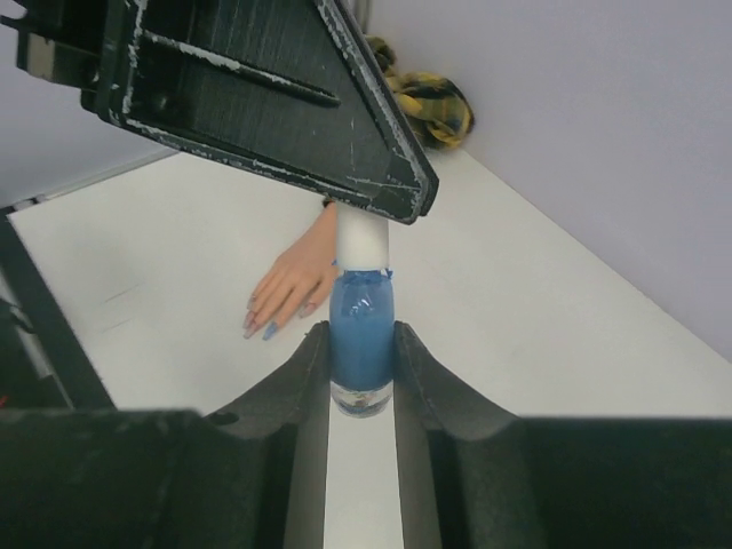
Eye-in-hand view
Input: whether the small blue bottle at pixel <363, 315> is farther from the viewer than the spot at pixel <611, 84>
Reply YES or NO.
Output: NO
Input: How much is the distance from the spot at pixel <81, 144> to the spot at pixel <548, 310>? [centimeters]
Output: 76.2 cm
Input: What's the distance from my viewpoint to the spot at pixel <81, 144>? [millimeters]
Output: 693 mm
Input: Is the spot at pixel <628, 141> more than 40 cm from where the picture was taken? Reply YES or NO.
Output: YES
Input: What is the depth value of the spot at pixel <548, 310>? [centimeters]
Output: 65.9 cm
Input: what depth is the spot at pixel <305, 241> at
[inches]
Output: 24.7 in
